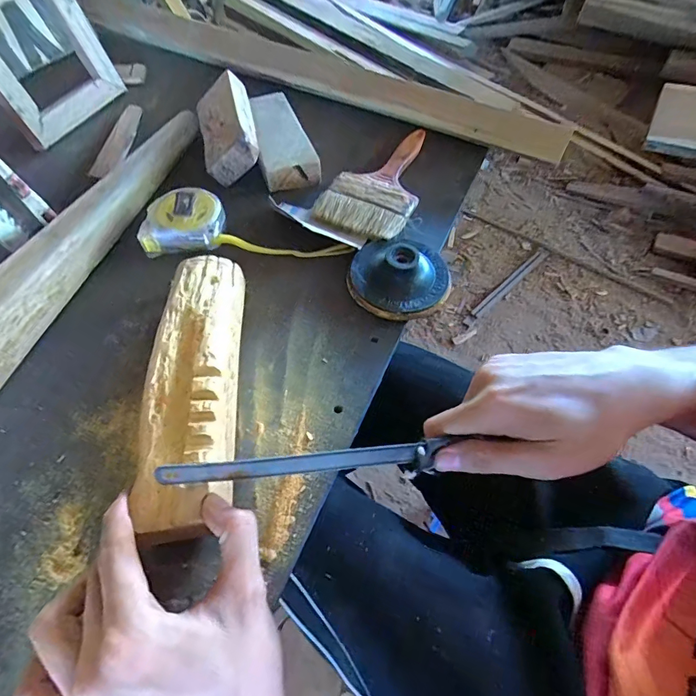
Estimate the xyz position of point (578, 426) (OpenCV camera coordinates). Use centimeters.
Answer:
(12.9, 4.4, 23.5)

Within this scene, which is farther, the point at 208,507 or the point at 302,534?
the point at 302,534

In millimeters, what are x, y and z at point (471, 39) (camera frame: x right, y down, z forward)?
(598, -1491, 2029)

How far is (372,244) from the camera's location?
39.4cm

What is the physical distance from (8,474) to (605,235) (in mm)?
1685

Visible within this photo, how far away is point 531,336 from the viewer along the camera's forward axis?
123.7cm

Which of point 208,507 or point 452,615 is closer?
point 208,507

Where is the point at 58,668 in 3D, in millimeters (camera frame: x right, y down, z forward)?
(-136, 151, 197)

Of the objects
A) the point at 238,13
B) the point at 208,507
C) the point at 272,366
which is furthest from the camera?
the point at 238,13

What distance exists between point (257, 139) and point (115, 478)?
34.4 cm

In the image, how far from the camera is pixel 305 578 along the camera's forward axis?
38.9 centimetres

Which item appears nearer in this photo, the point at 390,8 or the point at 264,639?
the point at 264,639

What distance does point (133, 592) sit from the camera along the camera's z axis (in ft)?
0.66

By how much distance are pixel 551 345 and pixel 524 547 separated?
3.091ft

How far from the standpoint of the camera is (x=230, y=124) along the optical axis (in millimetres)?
429

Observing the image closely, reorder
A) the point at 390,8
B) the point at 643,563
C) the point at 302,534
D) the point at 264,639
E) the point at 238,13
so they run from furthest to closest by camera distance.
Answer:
the point at 390,8, the point at 238,13, the point at 643,563, the point at 302,534, the point at 264,639

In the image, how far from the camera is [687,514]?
1.332 feet

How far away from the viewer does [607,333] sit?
1228mm

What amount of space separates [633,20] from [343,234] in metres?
1.90

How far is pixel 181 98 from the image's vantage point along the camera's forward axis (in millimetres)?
548

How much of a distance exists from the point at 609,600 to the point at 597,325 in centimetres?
106.1

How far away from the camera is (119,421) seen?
0.31 metres

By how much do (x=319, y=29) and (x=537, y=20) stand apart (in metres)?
0.95
